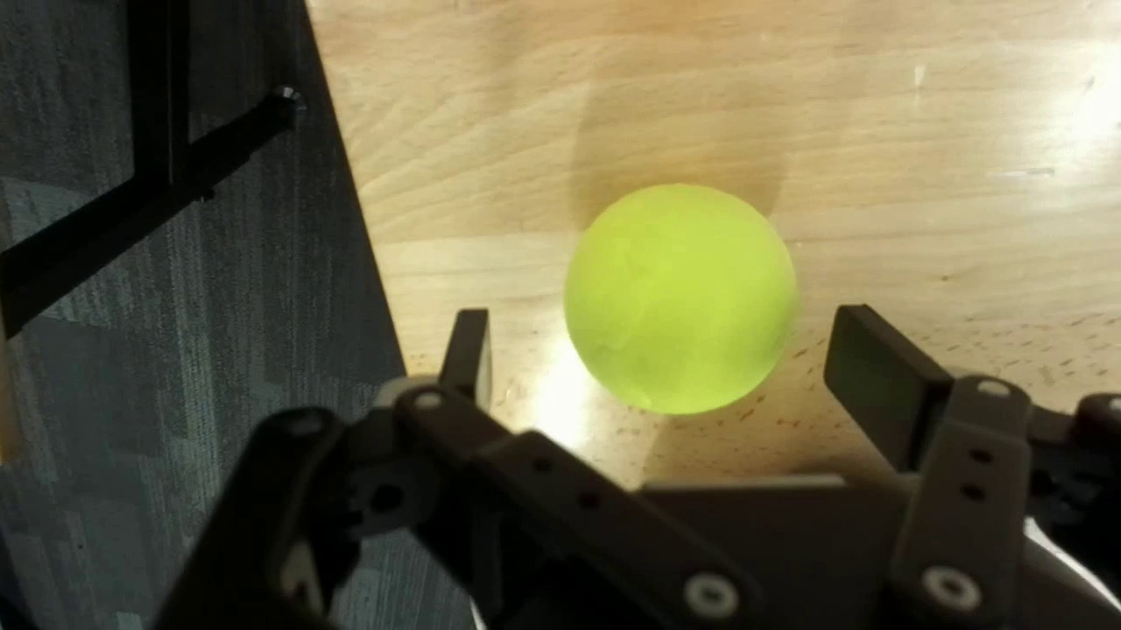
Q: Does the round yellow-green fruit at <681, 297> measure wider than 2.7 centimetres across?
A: yes
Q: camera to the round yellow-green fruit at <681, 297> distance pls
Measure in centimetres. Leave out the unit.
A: 14.7
